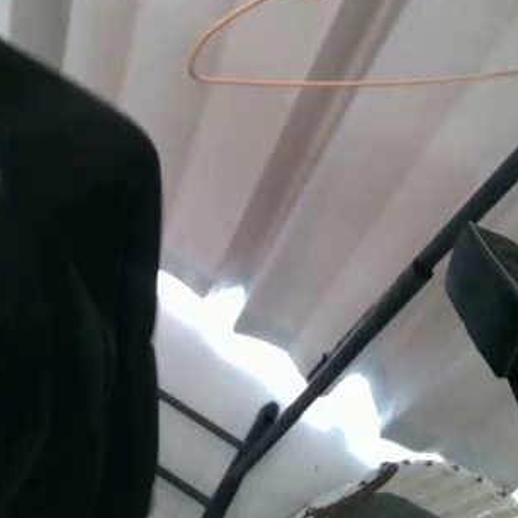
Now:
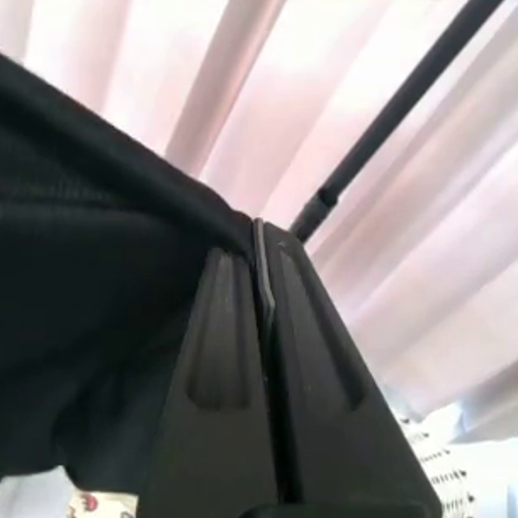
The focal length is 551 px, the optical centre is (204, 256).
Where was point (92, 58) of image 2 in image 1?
[178, 123]
